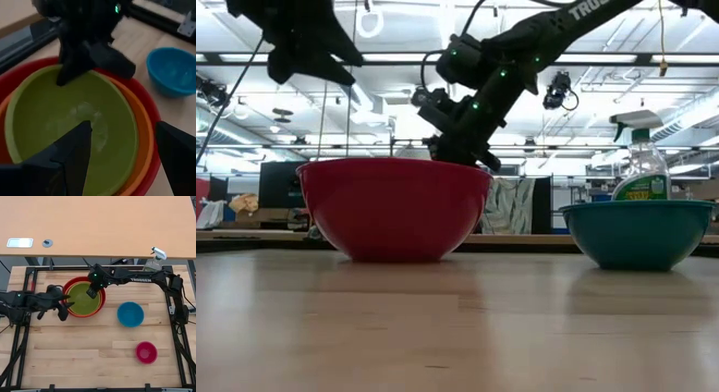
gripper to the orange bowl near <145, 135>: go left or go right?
right
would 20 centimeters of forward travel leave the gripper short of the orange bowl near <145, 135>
nope
